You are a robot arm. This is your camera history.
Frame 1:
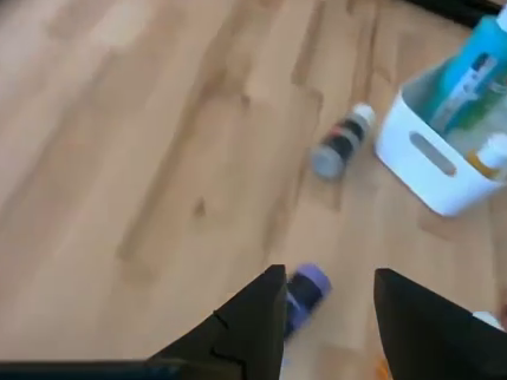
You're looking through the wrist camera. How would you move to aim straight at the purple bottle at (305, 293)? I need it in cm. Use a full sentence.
The planar move that aligns the end effector with the purple bottle at (305, 293) is 0.4cm to the left and 10.4cm down.
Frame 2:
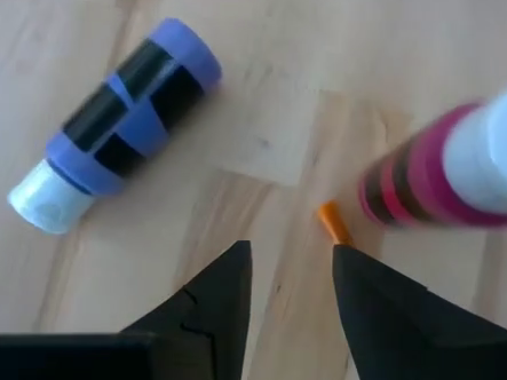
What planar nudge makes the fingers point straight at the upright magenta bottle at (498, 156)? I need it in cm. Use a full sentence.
Lining up the fingers on the upright magenta bottle at (498, 156) means moving them 3.5cm to the right and 3.8cm up.
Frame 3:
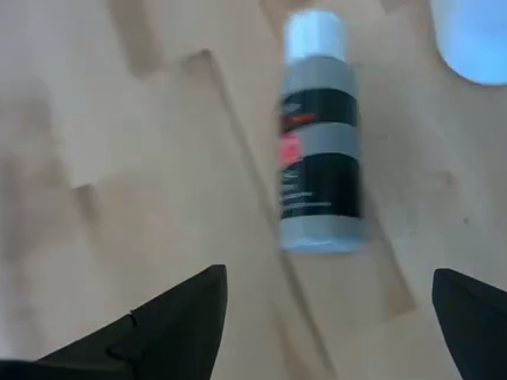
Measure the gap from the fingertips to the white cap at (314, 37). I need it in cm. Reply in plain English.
Straight-line range from the fingertips to the white cap at (314, 37): 10.5cm.
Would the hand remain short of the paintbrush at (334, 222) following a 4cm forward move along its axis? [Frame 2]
Yes.
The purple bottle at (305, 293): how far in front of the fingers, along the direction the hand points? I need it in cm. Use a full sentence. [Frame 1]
The approach-axis offset between the TCP and the purple bottle at (305, 293) is 16.5cm.
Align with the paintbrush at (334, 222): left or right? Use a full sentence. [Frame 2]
To center on the paintbrush at (334, 222), the arm must translate right.
